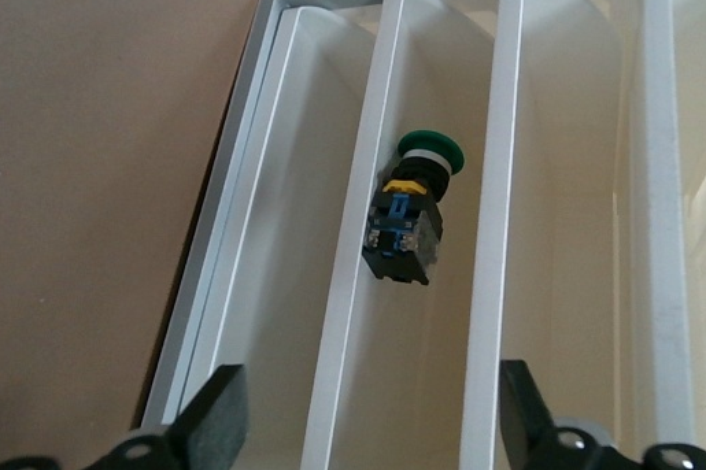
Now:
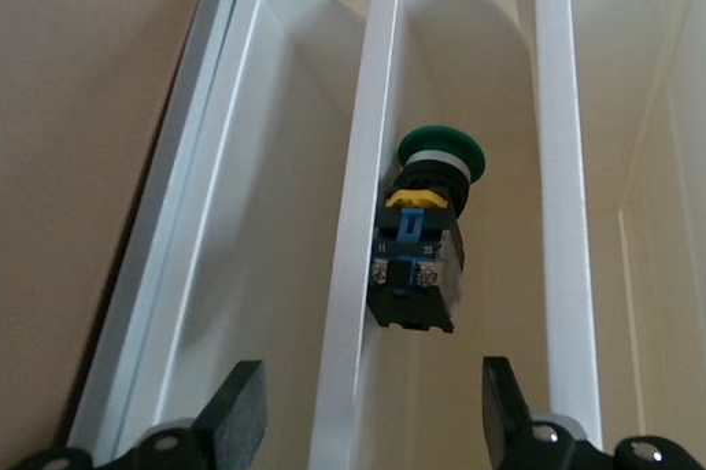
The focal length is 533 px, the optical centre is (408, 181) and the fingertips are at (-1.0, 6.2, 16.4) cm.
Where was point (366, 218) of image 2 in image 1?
[364, 201]
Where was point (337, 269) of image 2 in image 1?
[342, 236]
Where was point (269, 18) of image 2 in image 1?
[304, 39]
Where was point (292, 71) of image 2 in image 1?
[322, 76]
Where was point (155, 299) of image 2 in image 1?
[219, 251]
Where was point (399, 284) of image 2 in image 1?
[387, 248]
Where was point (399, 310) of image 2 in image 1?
[388, 267]
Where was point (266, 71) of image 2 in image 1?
[301, 79]
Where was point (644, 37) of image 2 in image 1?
[606, 57]
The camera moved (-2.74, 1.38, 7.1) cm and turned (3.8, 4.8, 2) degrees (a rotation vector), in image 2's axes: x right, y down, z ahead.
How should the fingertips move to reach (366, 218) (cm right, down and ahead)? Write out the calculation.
Match in image 1: (364, 201)
Lens distortion: small
Corrected for the turn = (364, 201) rotated by (-3.8, -4.8, -2) degrees = (320, 239)
Shift in x = 320 - 366 = -46 px
Pixels from centre = 320 - 408 = -88 px
Depth = (focal length × move right - pixels from centre × move ahead) / shift = (533 × (-2.74) - (-88) × 7.1) / (-46) = (-1460.42 - (-624.8)) / (-46) = -835.62 / (-46) = 18.2 cm
Right of the camera = (x - centre x) × depth / focal length = (366 - 408) × 18.2 / 533 = -1.4 cm
Down from the camera = (y - centre y) × depth / focal length = (218 - 181) × 18.2 / 533 = 1.3 cm
From the fingertips = (right, down, depth) - fingertips = (-1.4, 1.3, 18.2) - (-1.0, 6.2, 16.4) = (-0.4, -4.9, 1.8) cm
Would the fingertips close on that exact spot? no
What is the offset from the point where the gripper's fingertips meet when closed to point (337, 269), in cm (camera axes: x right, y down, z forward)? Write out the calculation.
Match in image 1: (342, 236)
Lens distortion: small
Corrected for the turn = (342, 236) rotated by (-3.8, -4.8, -2) degrees = (298, 276)
Shift in x = 298 - 337 = -39 px
Pixels from centre = 298 - 408 = -110 px
Depth = (focal length × move right - pixels from centre × move ahead) / shift = (533 × (-2.74) - (-110) × 7.1) / (-39) = (-1460.42 - (-781)) / (-39) = -679.42 / (-39) = 17.4 cm
Right of the camera = (x - centre x) × depth / focal length = (337 - 408) × 17.4 / 533 = -2.3 cm
Down from the camera = (y - centre y) × depth / focal length = (269 - 181) × 17.4 / 533 = 2.9 cm
From the fingertips = (right, down, depth) - fingertips = (-2.3, 2.9, 17.4) - (-1.0, 6.2, 16.4) = (-1.3, -3.3, 1.0) cm
Would the fingertips close on that exact spot? no
